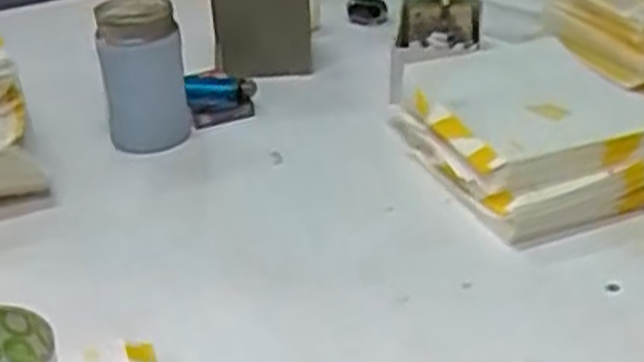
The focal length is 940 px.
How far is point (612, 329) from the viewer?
0.643m

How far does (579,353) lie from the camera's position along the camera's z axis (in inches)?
24.64

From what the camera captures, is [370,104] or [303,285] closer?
[303,285]

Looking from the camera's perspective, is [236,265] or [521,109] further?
[521,109]

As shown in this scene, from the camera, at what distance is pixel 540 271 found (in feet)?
2.315

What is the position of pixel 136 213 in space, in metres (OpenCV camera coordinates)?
(-0.166, 0.030, 0.843)

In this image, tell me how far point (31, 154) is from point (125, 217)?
99mm

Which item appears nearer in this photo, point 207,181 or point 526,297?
point 526,297

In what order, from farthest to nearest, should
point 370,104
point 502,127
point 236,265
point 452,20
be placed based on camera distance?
point 452,20, point 370,104, point 502,127, point 236,265

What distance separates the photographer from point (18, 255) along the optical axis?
79.6cm

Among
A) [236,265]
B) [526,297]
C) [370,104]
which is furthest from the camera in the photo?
[370,104]

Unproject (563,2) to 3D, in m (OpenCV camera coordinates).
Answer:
(0.270, -0.200, 1.062)

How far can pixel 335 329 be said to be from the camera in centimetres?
65.5

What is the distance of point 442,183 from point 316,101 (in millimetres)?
237

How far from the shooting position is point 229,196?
32.80 inches

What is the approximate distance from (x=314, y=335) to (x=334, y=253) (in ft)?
0.349

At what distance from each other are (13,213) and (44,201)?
29mm

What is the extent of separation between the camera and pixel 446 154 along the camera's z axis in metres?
0.835

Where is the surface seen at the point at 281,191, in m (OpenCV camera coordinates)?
(-0.036, 0.009, 0.825)

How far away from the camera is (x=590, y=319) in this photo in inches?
25.76

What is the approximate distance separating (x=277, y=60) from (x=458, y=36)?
204mm

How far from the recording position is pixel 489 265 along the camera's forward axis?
0.714m

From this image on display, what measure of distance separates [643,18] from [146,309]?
568mm
